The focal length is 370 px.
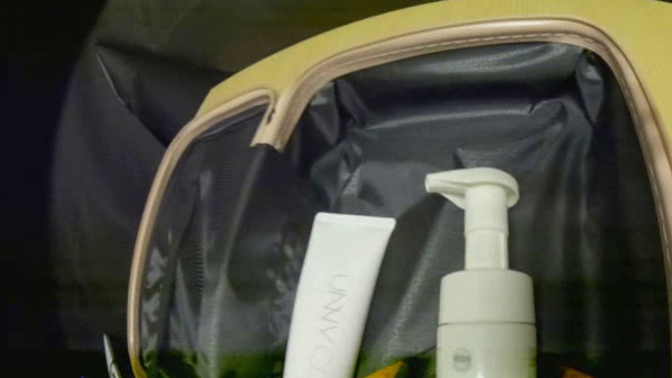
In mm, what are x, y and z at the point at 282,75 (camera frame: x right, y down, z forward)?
(-65, -136, 378)

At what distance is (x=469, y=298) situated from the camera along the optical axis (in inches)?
3.97

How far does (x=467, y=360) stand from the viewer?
9.0cm

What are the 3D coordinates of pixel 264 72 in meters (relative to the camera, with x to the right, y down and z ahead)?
(-0.092, -0.150, 0.402)

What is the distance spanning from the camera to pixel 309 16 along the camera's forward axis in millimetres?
437

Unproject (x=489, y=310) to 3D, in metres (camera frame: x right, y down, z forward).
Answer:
(0.044, 0.040, 0.096)

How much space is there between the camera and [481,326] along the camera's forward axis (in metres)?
0.09

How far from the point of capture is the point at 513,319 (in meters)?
0.09

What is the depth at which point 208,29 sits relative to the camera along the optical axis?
0.42 m

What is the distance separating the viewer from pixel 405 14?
1.149 ft

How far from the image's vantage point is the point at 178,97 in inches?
18.63

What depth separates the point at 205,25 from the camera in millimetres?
414
